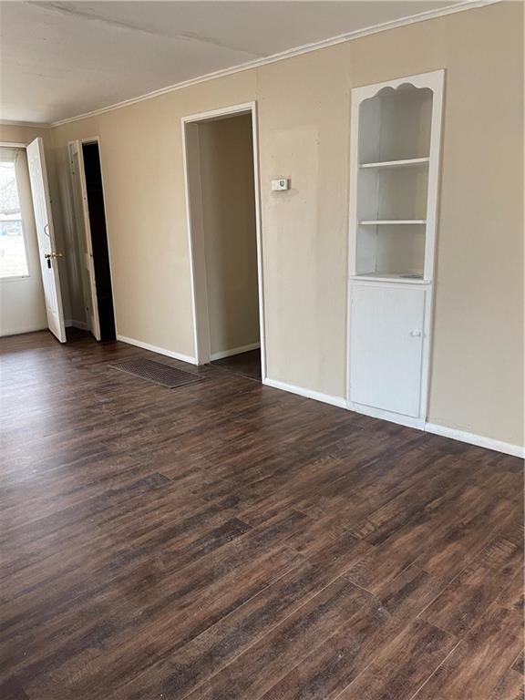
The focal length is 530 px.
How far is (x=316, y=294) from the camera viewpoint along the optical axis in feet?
12.8

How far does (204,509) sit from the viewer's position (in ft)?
8.79

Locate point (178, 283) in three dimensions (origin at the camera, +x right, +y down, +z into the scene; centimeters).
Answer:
(-82, -64, 515)

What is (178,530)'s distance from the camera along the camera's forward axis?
2.51 meters

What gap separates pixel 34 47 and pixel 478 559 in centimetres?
380

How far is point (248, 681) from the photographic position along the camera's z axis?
169 cm

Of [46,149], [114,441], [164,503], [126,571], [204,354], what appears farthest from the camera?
[46,149]

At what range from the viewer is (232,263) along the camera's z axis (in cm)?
525

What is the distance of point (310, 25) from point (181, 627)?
316cm

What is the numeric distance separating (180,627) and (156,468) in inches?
50.1

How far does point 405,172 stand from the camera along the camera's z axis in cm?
357

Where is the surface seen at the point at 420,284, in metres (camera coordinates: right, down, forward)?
(0.98, -0.40, 3.28)

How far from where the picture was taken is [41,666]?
1771mm

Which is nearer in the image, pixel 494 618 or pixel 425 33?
pixel 494 618

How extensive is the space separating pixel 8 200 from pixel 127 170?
6.54ft

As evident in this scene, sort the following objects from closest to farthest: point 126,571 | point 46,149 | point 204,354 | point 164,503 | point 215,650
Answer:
point 215,650 → point 126,571 → point 164,503 → point 204,354 → point 46,149

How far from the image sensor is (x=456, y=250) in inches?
122

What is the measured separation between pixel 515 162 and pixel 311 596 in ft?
7.79

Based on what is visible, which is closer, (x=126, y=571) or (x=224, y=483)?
(x=126, y=571)

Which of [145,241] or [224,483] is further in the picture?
[145,241]

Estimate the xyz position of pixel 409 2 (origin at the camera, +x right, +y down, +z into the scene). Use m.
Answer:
(0.77, -1.81, 2.76)

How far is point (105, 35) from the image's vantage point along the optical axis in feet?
10.3

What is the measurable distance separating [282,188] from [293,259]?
52 cm
